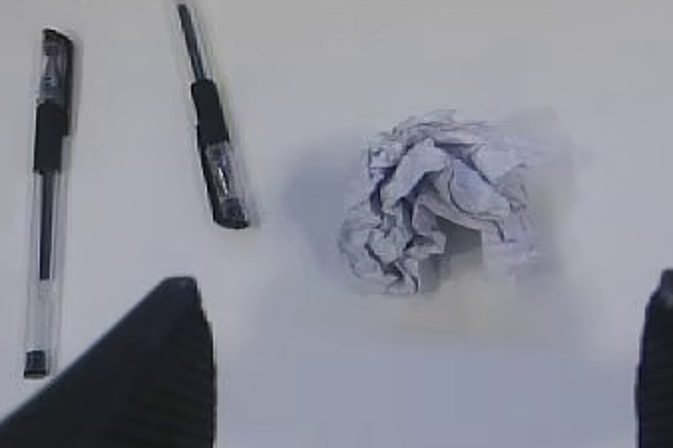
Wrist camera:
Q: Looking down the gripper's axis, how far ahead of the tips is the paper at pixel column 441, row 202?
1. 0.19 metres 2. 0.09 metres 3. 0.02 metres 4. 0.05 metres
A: 1
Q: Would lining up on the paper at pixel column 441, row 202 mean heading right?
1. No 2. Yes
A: 2
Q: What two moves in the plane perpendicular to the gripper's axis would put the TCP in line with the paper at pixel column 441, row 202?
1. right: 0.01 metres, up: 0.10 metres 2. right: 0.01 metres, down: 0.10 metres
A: 2
